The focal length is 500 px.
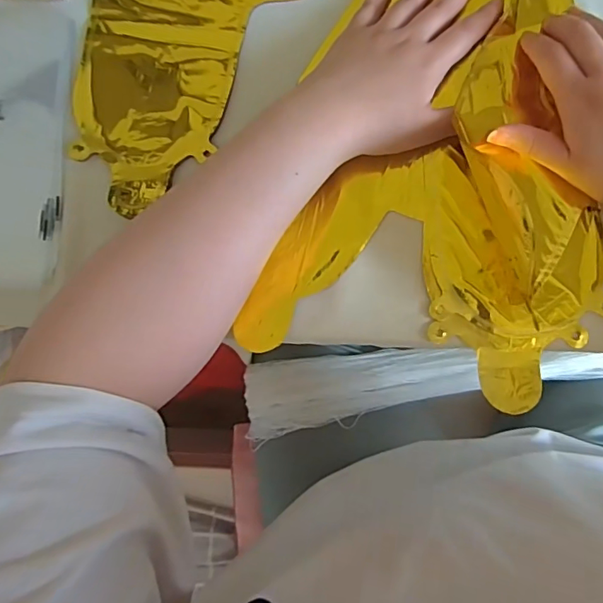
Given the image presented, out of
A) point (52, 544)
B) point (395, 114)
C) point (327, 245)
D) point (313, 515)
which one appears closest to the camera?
point (52, 544)

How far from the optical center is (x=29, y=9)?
1.280 feet

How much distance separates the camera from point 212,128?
0.359 m

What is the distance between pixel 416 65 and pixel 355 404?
1.161 ft

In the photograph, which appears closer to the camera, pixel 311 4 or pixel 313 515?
pixel 311 4

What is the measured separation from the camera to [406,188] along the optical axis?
0.332 m

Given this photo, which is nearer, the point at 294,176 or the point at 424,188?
the point at 294,176

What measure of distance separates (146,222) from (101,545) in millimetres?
166

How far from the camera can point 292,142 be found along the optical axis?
0.965 feet

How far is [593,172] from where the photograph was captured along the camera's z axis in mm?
273

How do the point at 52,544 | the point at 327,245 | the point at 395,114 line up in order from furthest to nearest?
1. the point at 327,245
2. the point at 395,114
3. the point at 52,544

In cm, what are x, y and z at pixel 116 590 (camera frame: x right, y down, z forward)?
(-8.2, 13.2, 27.6)

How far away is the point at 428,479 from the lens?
1.382 ft

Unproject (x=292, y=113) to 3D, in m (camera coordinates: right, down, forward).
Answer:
(-0.003, -0.116, 0.292)

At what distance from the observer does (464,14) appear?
0.316 meters

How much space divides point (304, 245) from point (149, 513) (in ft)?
0.580

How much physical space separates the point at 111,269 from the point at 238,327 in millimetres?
85

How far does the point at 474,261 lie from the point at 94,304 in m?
0.234

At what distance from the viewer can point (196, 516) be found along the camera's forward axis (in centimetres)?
68.9

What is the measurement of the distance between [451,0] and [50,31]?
0.300 meters

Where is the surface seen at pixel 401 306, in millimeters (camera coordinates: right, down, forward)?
(71, 1, 332)

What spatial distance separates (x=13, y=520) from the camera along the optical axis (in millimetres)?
274
